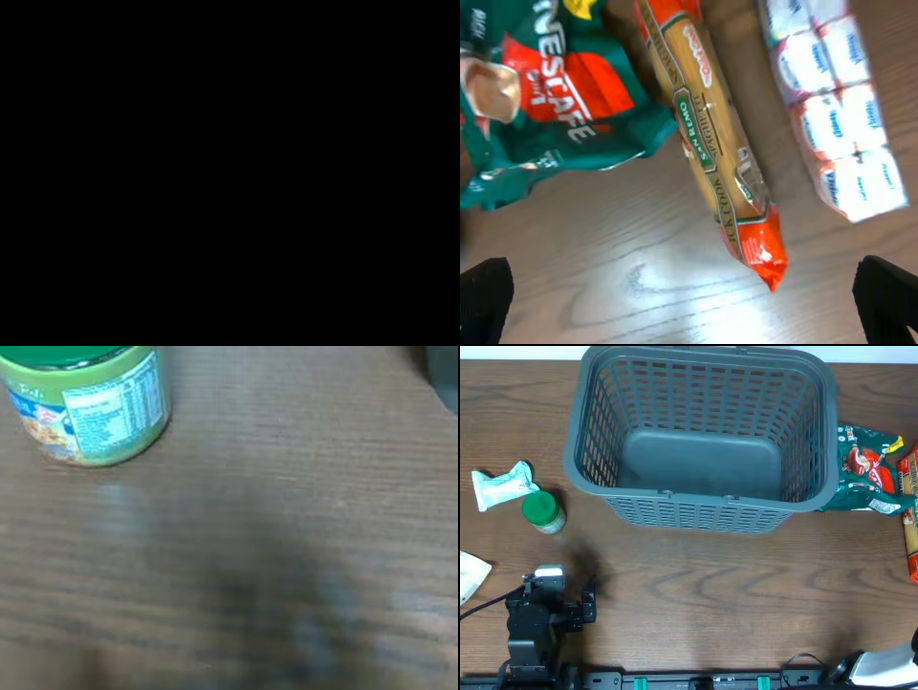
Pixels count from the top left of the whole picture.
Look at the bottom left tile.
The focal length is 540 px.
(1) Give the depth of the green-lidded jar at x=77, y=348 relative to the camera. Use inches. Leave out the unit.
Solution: 7.0
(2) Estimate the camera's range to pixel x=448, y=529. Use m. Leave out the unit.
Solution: 0.219
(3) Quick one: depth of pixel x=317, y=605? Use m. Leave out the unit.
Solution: 0.201
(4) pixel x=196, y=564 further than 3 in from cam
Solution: yes
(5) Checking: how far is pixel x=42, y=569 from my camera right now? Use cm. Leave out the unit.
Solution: 20.6
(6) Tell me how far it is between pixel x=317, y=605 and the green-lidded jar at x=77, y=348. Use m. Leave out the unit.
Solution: 0.124
